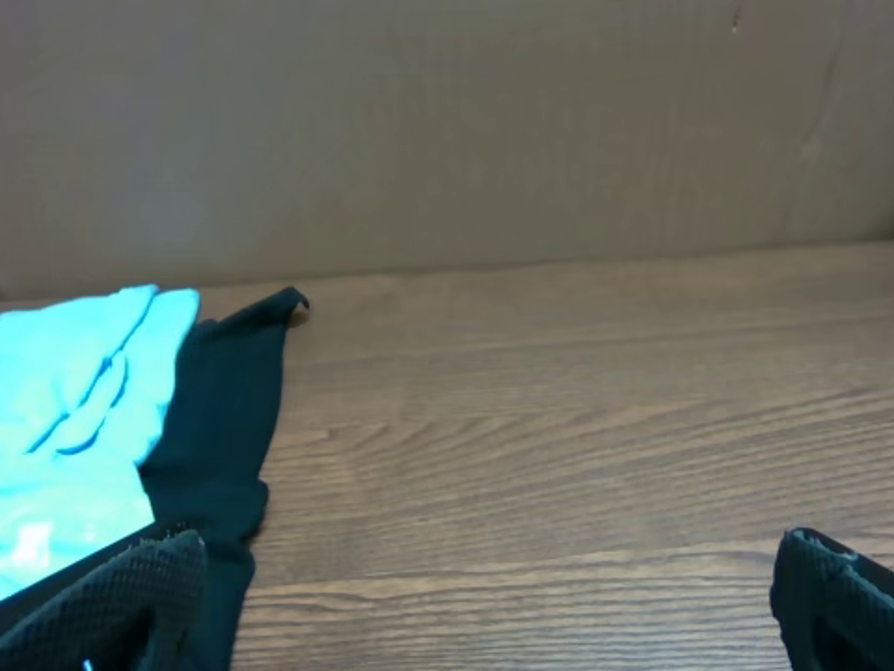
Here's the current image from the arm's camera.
Q1. Is the light blue cloth garment at 17,492 on the left or right of the gripper as seen in the photo?
A1. Left.

Q2. how far is the light blue cloth garment at 17,492 in front of gripper along the direction its pointing
No need to be exact.
A2. 172 mm.

Q3. Compute the lateral displacement of the black cloth at 200,472 from the center of the fingertips. No need to be exact.
A3. 170 mm left.

Q4. Distance of the black cloth at 200,472 from the lens? No need to be exact.
A4. 353 mm.

